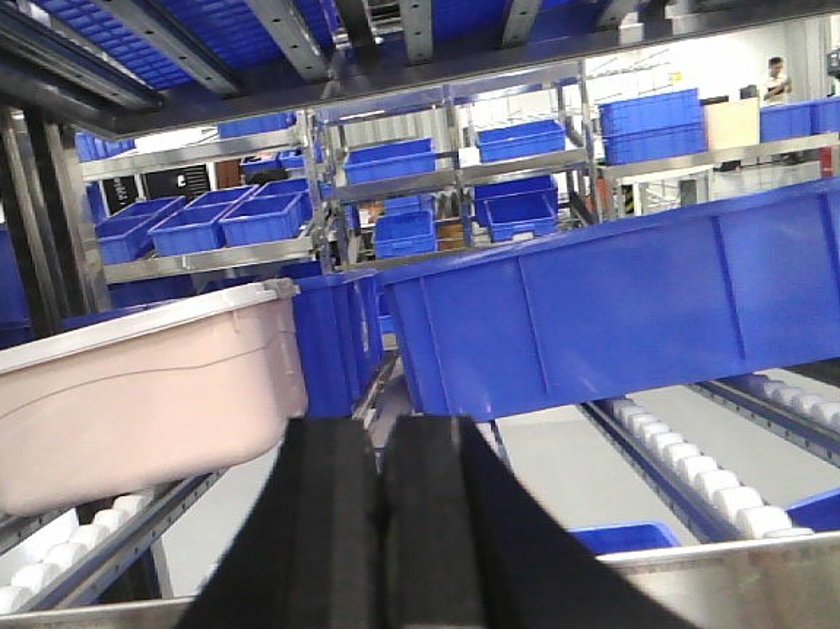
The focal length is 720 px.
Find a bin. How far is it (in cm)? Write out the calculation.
Position in the image: (123, 387)
Edges: (110, 320), (154, 485)
Span in pixels = √((154 - 110)² + (485 - 320)²) = 171 px
True span ≈ 14.6 cm
Distance = focal length × true span / span in pixels = 720 × 14.6 / 171 = 61.5 cm
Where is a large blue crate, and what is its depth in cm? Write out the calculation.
Position in the image: (605, 307)
Edges: (607, 222), (641, 391)
Span in pixels = √((641 - 607)² + (391 - 222)²) = 172 px
True span ≈ 16.6 cm
Distance = focal length × true span / span in pixels = 720 × 16.6 / 172 = 69.5 cm
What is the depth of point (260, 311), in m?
0.626
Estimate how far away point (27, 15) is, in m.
0.808
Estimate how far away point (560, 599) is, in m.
0.071
